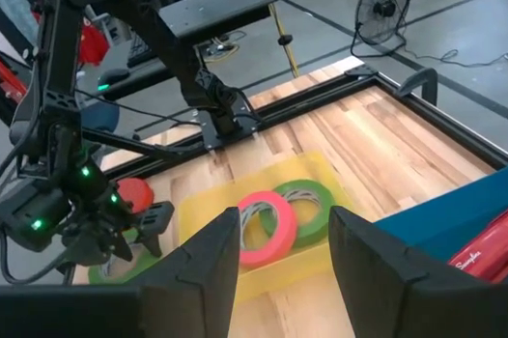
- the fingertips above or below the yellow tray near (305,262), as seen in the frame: above
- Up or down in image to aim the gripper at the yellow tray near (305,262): down
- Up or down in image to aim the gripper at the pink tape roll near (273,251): down
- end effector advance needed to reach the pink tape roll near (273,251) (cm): 27.0
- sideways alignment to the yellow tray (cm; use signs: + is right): 5.3
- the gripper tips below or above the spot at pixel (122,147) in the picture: below
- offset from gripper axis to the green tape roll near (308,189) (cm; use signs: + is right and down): 7.5, 16.6
